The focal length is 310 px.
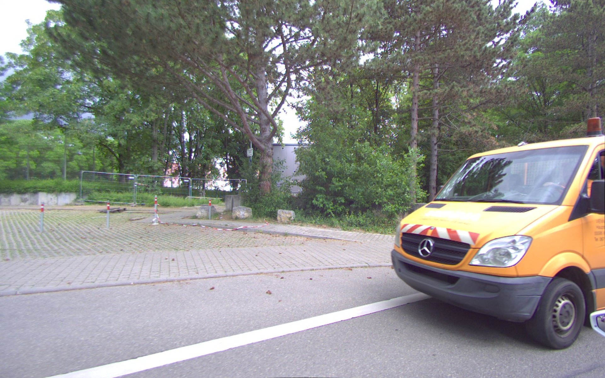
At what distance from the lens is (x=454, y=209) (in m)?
4.19

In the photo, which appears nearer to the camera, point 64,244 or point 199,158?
point 64,244

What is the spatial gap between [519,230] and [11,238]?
437 inches

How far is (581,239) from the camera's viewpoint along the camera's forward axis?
10.8ft

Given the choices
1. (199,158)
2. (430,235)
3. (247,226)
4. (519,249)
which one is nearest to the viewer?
(519,249)

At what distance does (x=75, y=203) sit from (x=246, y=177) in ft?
39.3

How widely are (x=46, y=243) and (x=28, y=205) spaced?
13.1 m

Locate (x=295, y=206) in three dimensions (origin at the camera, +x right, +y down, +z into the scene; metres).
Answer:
(-0.41, 0.65, 13.37)

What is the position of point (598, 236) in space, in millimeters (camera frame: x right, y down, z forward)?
(3201, 477, 3385)

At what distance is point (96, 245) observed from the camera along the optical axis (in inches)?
300

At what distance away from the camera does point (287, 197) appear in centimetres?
1456

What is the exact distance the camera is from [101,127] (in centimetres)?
2014

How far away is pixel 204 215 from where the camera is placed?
13344 millimetres

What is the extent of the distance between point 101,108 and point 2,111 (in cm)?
514

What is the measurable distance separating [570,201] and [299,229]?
25.7 feet

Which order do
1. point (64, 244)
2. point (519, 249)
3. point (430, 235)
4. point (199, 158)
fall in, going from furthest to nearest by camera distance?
1. point (199, 158)
2. point (64, 244)
3. point (430, 235)
4. point (519, 249)

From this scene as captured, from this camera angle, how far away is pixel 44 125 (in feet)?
63.2

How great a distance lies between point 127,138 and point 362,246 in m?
20.8

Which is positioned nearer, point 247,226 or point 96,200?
point 247,226

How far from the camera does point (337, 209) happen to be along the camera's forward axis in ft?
43.1

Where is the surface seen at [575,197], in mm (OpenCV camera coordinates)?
(2987, 70, 3421)

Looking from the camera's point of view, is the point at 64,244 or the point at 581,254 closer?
the point at 581,254

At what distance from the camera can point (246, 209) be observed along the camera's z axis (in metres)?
13.2
